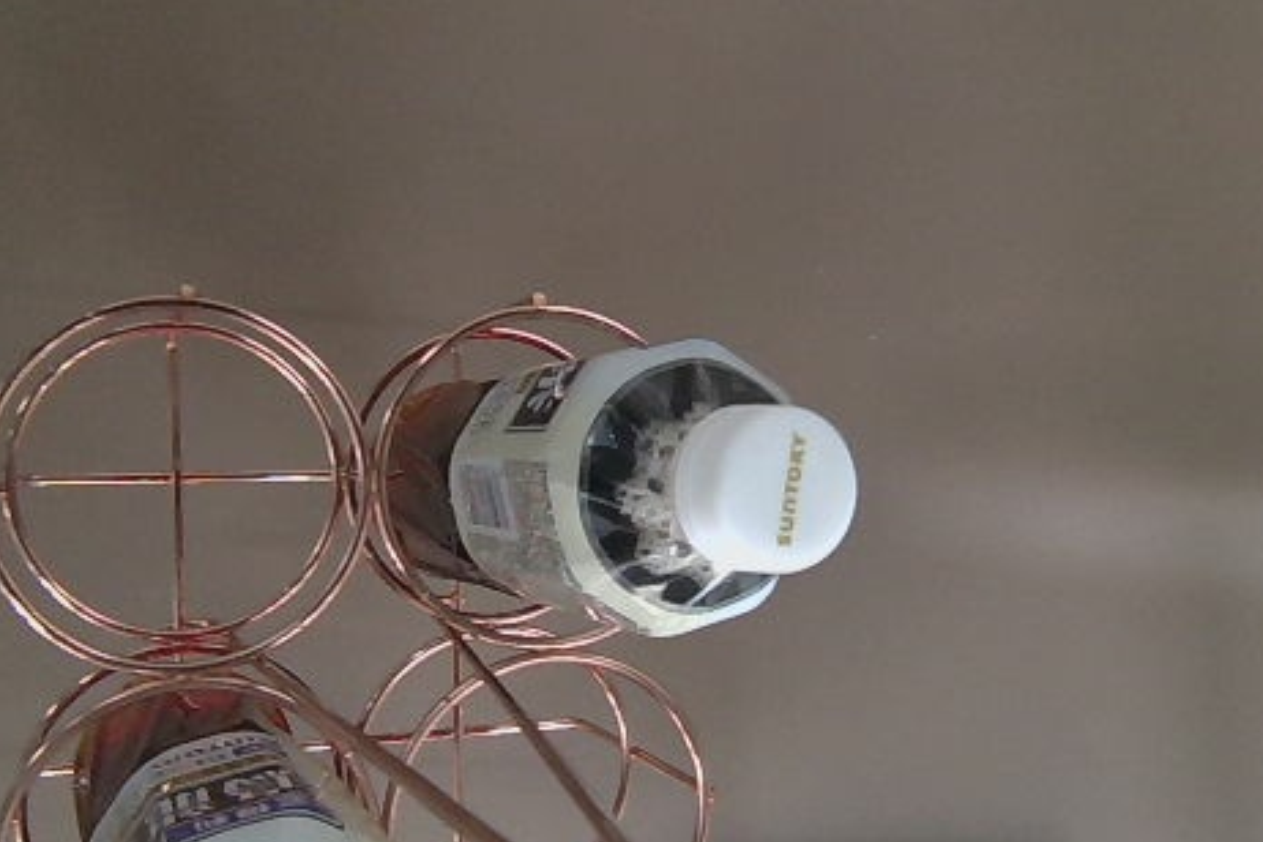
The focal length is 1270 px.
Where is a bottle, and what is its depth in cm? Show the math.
Pixel: (649, 487)
Edge pixels: (597, 355), (648, 632)
Apparent size = sqrt((648 - 597)**2 + (632 - 355)**2) = 282 px
Real size ~ 5.9 cm
Distance = focal length * real size / apparent size = 1270 * 5.9 / 282 = 26.6 cm
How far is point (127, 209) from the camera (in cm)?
47.6
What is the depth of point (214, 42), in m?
0.474
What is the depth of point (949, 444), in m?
0.555
